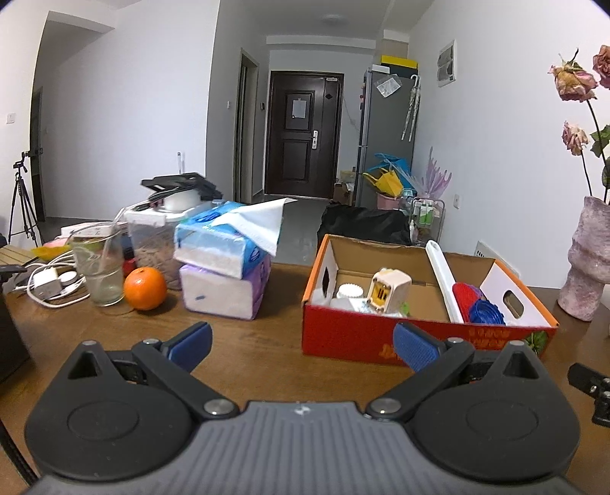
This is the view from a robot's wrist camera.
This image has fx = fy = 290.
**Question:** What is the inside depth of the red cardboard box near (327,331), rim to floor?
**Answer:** 7 cm.

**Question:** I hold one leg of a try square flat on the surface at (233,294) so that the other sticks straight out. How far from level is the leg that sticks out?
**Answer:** 2°.

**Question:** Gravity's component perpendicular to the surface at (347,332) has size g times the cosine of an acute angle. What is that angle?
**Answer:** 86°.

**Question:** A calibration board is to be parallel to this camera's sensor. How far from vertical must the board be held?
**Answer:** 21°.

